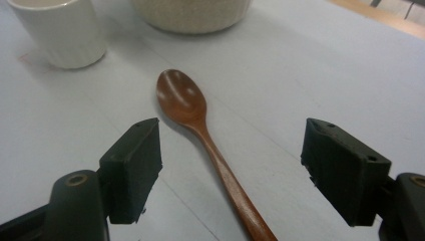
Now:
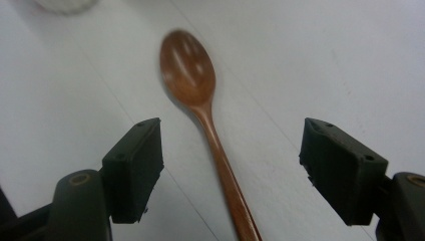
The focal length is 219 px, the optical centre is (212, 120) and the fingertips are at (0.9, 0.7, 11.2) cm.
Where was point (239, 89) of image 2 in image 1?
[227, 110]
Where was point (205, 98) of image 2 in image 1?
[199, 117]
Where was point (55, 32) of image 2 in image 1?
[61, 83]
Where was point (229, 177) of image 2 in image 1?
[232, 182]
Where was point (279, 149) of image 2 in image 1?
[274, 155]
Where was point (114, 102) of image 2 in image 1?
[113, 132]
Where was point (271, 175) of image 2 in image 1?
[272, 179]
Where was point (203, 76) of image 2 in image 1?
[196, 99]
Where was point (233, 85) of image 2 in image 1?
[221, 107]
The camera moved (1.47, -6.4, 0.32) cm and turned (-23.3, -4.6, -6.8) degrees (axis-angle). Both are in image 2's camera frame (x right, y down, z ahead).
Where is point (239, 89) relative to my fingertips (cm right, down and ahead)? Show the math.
Match in image 1: (227, 110)
Lens distortion: small
Without the rotation = (227, 110) rotated by (23.3, 4.6, 6.8) degrees = (255, 17)
Parallax in y = 17 − 89 = -72 px
Pixels from centre = 17 − 120 = -103 px
Depth = (focal length × move down − pixels from centre × move ahead) ÷ parallax = (219 × (-6.4) − (-103) × 0.32) ÷ (-72) = (-1401.6 − (-32.96)) ÷ (-72) = -1368.64 ÷ (-72) = 19.0 cm
Right of the camera = (x − centre x) × depth ÷ focal length = (239 − 212) × 19.0 ÷ 219 = 2.3 cm
Down from the camera = (y − centre y) × depth ÷ focal length = (89 − 120) × 19.0 ÷ 219 = -2.7 cm
From the fingertips = (right, down, depth) − fingertips = (2.3, -2.7, 19.0) − (0.9, 0.7, 11.2) = (1.4, -3.4, 7.8) cm
Between the fingers? no
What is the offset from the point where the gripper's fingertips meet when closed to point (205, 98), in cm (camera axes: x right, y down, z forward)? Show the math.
Match in image 1: (199, 117)
Lens distortion: small
Without the rotation = (199, 117) rotated by (23.3, 4.6, 6.8) degrees = (223, 22)
Parallax in y = 22 − 98 = -76 px
Pixels from centre = 22 − 120 = -98 px
Depth = (focal length × move down − pixels from centre × move ahead) ÷ parallax = (219 × (-6.4) − (-98) × 0.32) ÷ (-76) = (-1401.6 − (-31.36)) ÷ (-76) = -1370.24 ÷ (-76) = 18.0 cm
Right of the camera = (x − centre x) × depth ÷ focal length = (205 − 212) × 18.0 ÷ 219 = -0.6 cm
Down from the camera = (y − centre y) × depth ÷ focal length = (98 − 120) × 18.0 ÷ 219 = -1.8 cm
From the fingertips = (right, down, depth) − fingertips = (-0.6, -1.8, 18.0) − (0.9, 0.7, 11.2) = (-1.5, -2.5, 6.8) cm
Between the fingers? no
